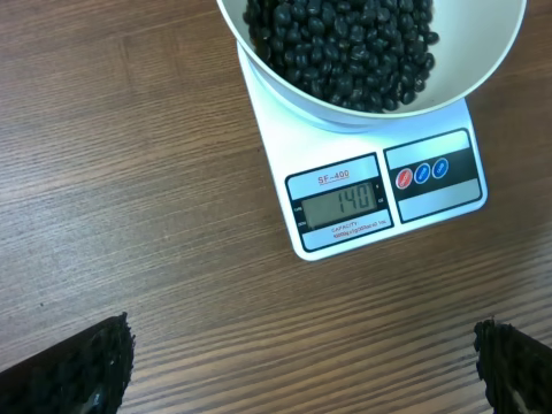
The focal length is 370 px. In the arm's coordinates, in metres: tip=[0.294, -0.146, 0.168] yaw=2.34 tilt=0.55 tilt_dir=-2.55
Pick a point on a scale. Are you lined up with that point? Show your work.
Scale: at (382, 235)
Where the gripper would land: (285, 274)
Offset right in the picture ≈ 0.068 m
Offset up in the picture ≈ 0.029 m
Picture right, in the arm's axes = (cos(yaw), sin(yaw)) = (cos(2.34), sin(2.34)) = (-0.696, 0.718)
Picture up, in the arm's axes = (-sin(yaw), cos(yaw)) = (-0.718, -0.696)
Move = offset right * picture right + offset up * picture up = 0.068 * (-0.696, 0.718) + 0.029 * (-0.718, -0.696) = (-0.068, 0.029) m
Target = tip + move = (0.294, -0.146) + (-0.068, 0.029) = (0.226, -0.117) m
Length of the move = sqrt((-0.068)^2 + 0.029^2) = 0.074 m
Lined up (within 0.02 m)? 0.074 >= 0.02, so no
